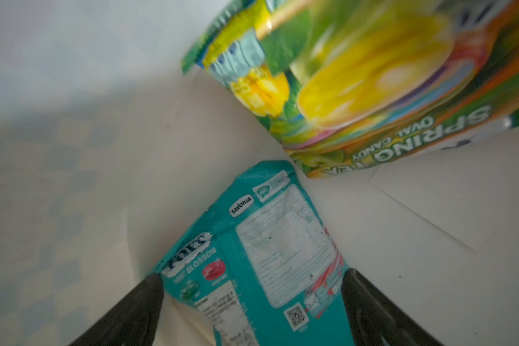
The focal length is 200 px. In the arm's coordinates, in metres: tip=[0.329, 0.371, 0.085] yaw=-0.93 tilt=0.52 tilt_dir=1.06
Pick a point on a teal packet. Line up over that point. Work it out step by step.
Teal packet: at (255, 265)
Spot straight below the gripper: (269, 246)
Error right in the image ≈ -0.010 m
Error up in the image ≈ -0.013 m
Image right, in the arm's axes = (cos(yaw), sin(yaw)) = (cos(-0.93), sin(-0.93)) = (0.598, -0.802)
Image up, in the arm's axes = (-sin(yaw), cos(yaw)) = (0.802, 0.598)
Move = error right × image right + error up × image up = -0.010 × (0.598, -0.802) + (-0.013) × (0.802, 0.598) = (-0.016, 0.000) m
Goal = tip + move = (0.329, 0.371) + (-0.016, 0.000) = (0.313, 0.371) m
Length of the move = √((-0.016)² + 0.000²) = 0.016 m
Already lined up (within 0.02 m)? 0.016 < 0.02, so yes
